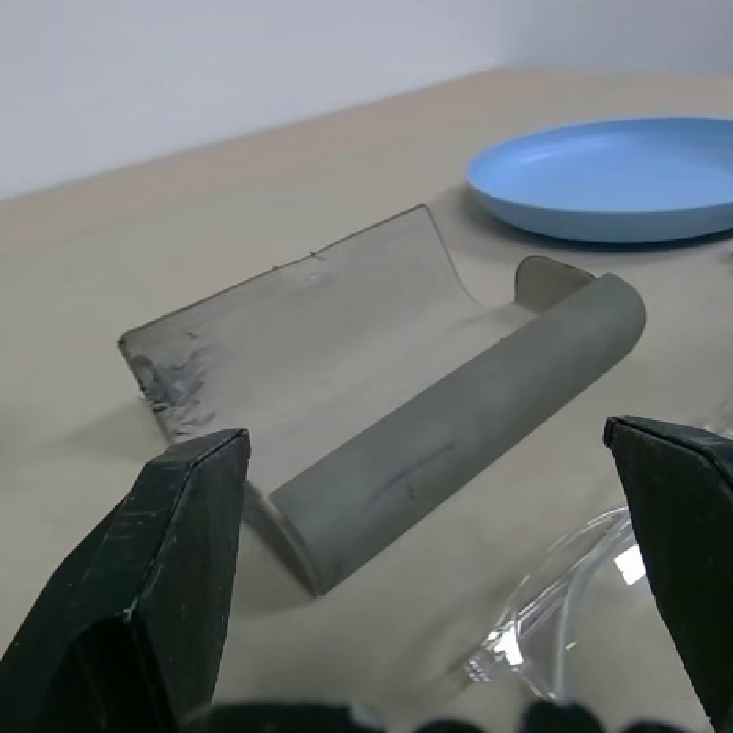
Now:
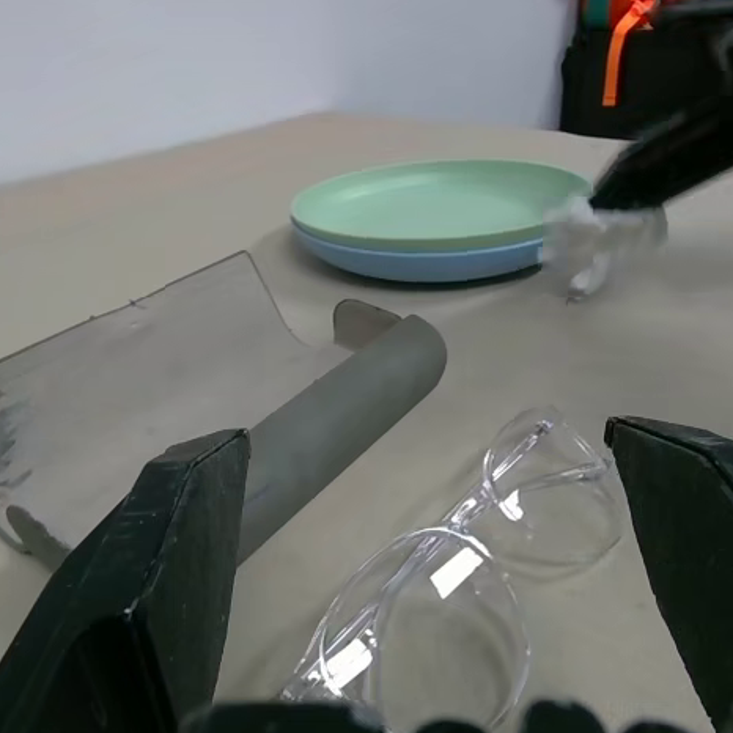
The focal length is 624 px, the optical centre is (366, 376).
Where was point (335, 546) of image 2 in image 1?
[519, 514]
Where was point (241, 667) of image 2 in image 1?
[420, 627]
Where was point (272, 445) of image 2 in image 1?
[453, 405]
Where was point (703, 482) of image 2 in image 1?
on the gripper
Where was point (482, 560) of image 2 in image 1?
hidden
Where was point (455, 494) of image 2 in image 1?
hidden
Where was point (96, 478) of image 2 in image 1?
[276, 425]
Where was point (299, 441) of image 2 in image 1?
[484, 400]
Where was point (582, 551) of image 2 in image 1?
out of view
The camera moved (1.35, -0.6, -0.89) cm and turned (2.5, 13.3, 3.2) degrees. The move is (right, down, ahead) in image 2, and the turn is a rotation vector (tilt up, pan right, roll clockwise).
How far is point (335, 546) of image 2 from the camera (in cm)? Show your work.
Match in image 1: (519, 514)
Lens distortion: small
Corrected for the turn = (519, 514) rotated by (-2.5, -13.3, -3.2) degrees = (380, 534)
Shift in x = 380 - 335 = 45 px
Pixels from centre = 380 - 366 = 14 px
Depth = (focal length * move right - pixels from centre * move ahead) / shift = (624 * 1.35 - 14 * (-0.89)) / 45 = (842.4 - (-12.46)) / 45 = 854.86 / 45 = 19.0 cm
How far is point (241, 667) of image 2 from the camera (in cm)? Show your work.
Match in image 1: (420, 627)
Lens distortion: small
Corrected for the turn = (420, 627) rotated by (-2.5, -13.3, -3.2) degrees = (289, 661)
Shift in x = 289 - 241 = 48 px
Pixels from centre = 289 - 366 = -77 px
Depth = (focal length * move right - pixels from centre * move ahead) / shift = (624 * 1.35 - (-77) * (-0.89)) / 48 = (842.4 - 68.53) / 48 = 773.87 / 48 = 16.1 cm
